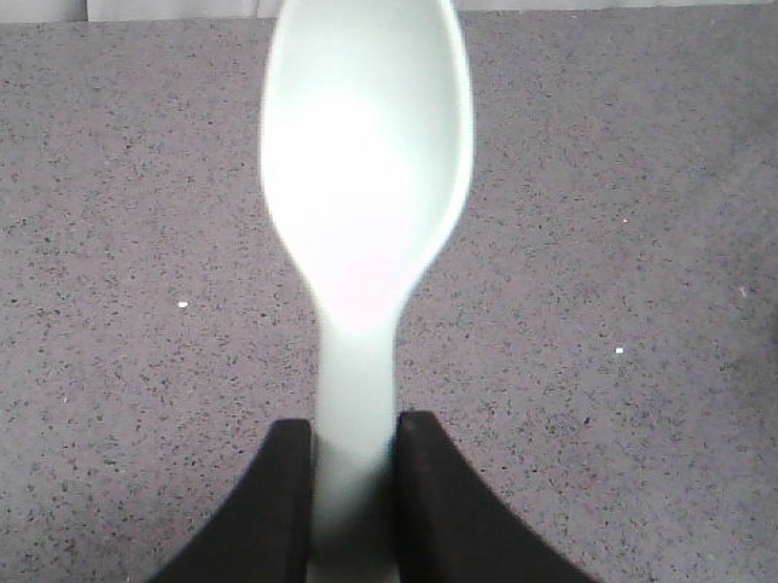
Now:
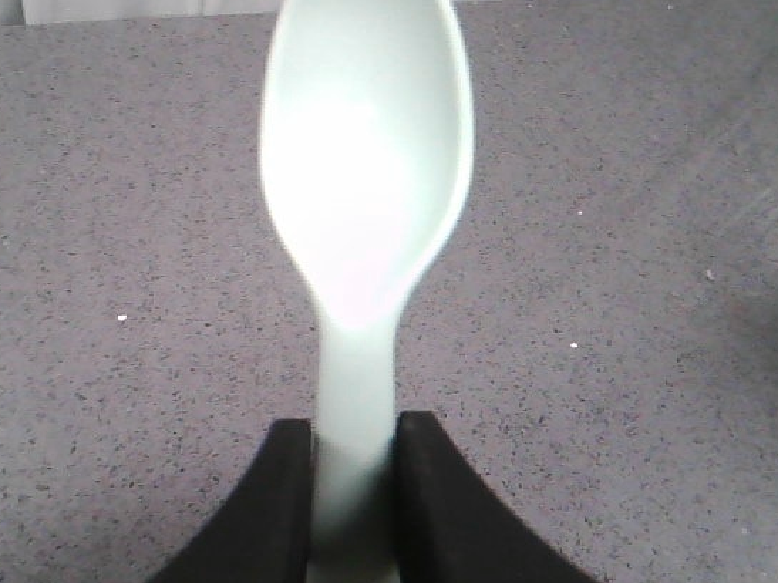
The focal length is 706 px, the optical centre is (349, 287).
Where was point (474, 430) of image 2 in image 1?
[521, 428]
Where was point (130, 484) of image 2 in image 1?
[190, 465]
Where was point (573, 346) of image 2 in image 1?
[619, 350]
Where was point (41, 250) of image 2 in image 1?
[105, 238]
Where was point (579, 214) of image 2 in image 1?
[624, 221]
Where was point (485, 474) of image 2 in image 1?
[530, 471]
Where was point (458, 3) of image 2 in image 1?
[501, 11]
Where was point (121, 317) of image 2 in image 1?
[181, 304]
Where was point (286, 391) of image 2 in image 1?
hidden
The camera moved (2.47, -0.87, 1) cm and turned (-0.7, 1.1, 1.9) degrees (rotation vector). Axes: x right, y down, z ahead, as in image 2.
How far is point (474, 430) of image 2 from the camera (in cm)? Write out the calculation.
Same point in image 1: (521, 428)
Lens distortion: small
Without the rotation = (521, 428) rotated by (0.7, -1.1, -1.9) degrees = (511, 413)
Shift in x = 511 − 474 = 37 px
Pixels from centre = 511 − 349 = 162 px
Depth = (focal length × move right − pixels from centre × move ahead) / shift = (706 × 2.47 − 162 × 1) / 37 = (1743.82 − 162) / 37 = 1581.82 / 37 = 42.8 cm
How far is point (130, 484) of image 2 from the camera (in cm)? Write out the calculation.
Same point in image 1: (190, 465)
Lens distortion: small
Without the rotation = (190, 465) rotated by (0.7, -1.1, -1.9) degrees = (182, 462)
Shift in x = 182 − 130 = 52 px
Pixels from centre = 182 − 349 = -167 px
Depth = (focal length × move right − pixels from centre × move ahead) / shift = (706 × 2.47 − (-167) × 1) / 52 = (1743.82 − (-167)) / 52 = 1910.82 / 52 = 36.7 cm
